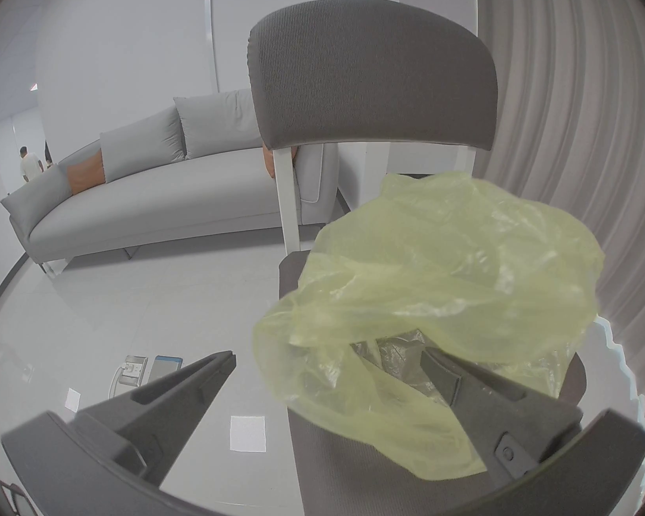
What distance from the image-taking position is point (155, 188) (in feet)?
2.56

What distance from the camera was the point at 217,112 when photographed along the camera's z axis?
0.91 m

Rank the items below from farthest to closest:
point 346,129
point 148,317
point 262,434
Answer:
point 148,317
point 262,434
point 346,129

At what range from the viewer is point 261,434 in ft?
1.44

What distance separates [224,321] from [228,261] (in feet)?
1.17

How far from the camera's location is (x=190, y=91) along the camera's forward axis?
1.00 meters

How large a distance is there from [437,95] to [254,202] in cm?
77.2

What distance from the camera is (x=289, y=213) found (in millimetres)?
321

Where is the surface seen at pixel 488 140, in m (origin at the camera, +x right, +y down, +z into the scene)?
(0.284, -0.200, 0.256)

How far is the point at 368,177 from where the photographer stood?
897 millimetres

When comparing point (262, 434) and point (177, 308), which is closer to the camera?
point (262, 434)

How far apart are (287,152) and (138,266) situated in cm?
125.5

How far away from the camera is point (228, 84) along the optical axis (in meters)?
1.04

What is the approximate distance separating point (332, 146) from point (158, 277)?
3.459 ft

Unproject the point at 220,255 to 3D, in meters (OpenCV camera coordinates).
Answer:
(-0.536, -0.010, 1.006)

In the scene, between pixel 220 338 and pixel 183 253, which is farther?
pixel 183 253

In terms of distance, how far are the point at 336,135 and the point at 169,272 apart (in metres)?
1.09

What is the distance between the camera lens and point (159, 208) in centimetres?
77.8

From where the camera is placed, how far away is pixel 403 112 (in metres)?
0.22

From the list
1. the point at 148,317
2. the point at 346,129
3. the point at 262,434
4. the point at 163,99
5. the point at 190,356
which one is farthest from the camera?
the point at 163,99

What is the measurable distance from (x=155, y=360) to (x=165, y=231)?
616 millimetres

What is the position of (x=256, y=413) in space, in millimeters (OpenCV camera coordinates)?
(-187, 445, 481)

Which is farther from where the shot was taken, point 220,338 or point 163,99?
point 163,99
